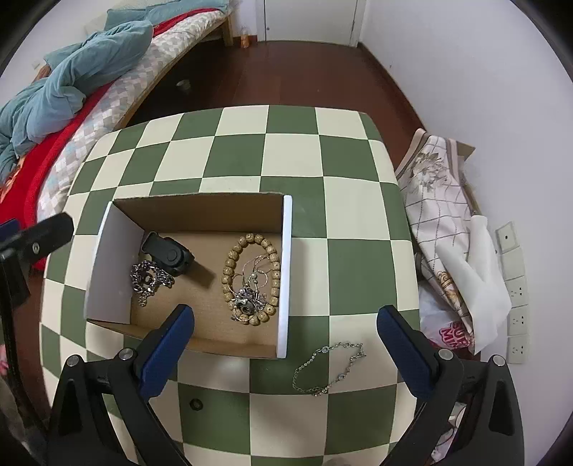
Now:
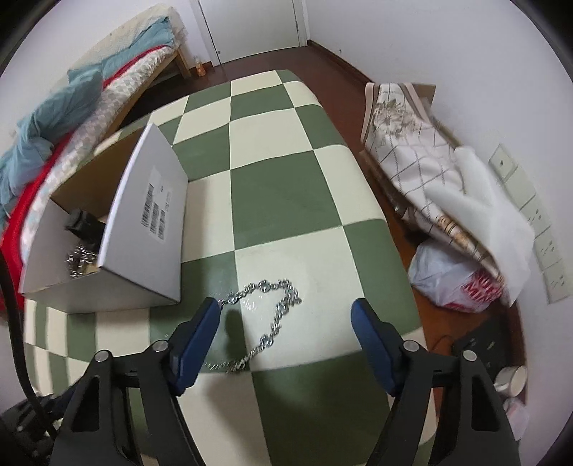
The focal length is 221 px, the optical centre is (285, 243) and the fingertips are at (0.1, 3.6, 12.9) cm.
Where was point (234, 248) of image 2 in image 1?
[329, 314]
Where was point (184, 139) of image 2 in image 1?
[273, 175]
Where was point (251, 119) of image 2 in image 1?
[343, 182]
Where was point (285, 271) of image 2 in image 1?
[361, 337]
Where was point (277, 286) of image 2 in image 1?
[354, 346]
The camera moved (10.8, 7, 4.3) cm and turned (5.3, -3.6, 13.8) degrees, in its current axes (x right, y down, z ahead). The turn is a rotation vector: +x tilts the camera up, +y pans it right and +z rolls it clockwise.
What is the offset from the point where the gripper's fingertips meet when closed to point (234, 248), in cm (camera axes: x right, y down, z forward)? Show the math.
Match in image 1: (329, 314)
Lens distortion: small
Corrected for the turn = (329, 314) rotated by (-5.3, 3.6, -13.8) degrees = (364, 323)
Parallax in x = 364 - 234 = 130 px
Pixels from centre = 364 - 285 = 79 px
Depth = (focal length * move right - pixels from centre * move ahead) / parallax = (221 * 10.8 - 79 * 4.3) / 130 = (2386.8 - 339.7) / 130 = 2047.1 / 130 = 15.7 cm
Right of the camera = (x - centre x) * depth / focal length = (234 - 285) * 15.7 / 221 = -3.6 cm
Down from the camera = (y - centre y) * depth / focal length = (248 - 243) * 15.7 / 221 = 0.4 cm
Offset = (right, down, depth) - fingertips = (-3.6, 0.4, 15.7) - (0.1, 3.6, 12.9) = (-3.7, -3.2, 2.8) cm
Would closing now pinch that exact spot? no
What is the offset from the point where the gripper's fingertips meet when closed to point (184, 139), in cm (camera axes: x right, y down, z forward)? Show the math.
Match in image 1: (273, 175)
Lens distortion: too large to triangulate
Depth by eye: about 22.5 cm
Right of the camera: about -12.2 cm
Down from the camera: about -12.5 cm
Offset = (right, down, depth) - fingertips = (-12.2, -12.5, 22.5) - (0.1, 3.6, 12.9) = (-12.3, -16.1, 9.6) cm
Would closing now pinch that exact spot? no
